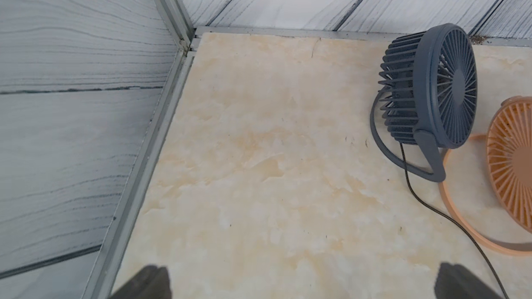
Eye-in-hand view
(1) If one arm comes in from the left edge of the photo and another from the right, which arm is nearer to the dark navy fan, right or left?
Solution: Right
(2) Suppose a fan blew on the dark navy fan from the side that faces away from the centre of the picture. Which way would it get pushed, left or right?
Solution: Left
